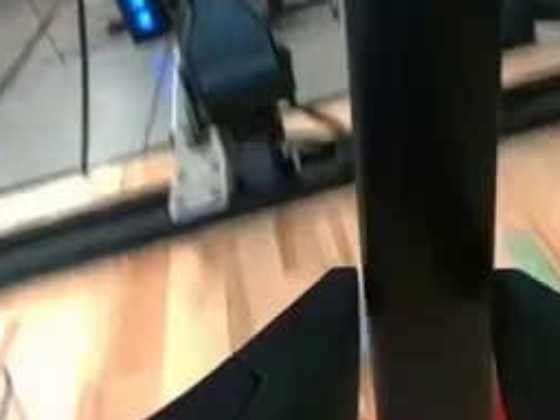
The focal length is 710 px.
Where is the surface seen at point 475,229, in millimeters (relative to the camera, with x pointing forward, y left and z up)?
(94, -27, -3)

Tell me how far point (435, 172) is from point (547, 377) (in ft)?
0.093

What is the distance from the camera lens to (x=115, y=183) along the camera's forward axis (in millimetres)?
724

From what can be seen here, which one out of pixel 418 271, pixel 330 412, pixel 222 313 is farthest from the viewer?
pixel 222 313

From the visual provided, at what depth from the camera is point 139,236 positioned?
619 millimetres

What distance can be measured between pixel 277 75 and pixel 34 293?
0.870ft

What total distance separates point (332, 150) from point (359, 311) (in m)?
0.555

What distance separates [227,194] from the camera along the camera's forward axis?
61.9cm

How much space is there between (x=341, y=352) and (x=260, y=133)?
1.739 ft

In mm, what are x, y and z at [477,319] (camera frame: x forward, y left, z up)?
(100, -28, -16)

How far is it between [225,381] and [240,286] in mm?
465

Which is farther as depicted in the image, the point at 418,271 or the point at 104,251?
the point at 104,251

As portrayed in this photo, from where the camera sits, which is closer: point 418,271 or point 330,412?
point 330,412

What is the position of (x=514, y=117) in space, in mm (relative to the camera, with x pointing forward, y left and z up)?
(604, -207, 81)

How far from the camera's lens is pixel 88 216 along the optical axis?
66.9 centimetres

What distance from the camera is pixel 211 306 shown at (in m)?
0.526

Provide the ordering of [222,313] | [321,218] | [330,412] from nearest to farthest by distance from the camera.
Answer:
[330,412] → [222,313] → [321,218]

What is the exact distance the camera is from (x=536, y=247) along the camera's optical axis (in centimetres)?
47.4

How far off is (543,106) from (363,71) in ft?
1.881

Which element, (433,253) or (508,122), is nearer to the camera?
(433,253)

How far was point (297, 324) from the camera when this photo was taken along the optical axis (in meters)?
0.085

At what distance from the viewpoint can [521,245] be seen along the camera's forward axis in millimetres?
481

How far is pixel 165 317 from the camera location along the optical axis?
529mm
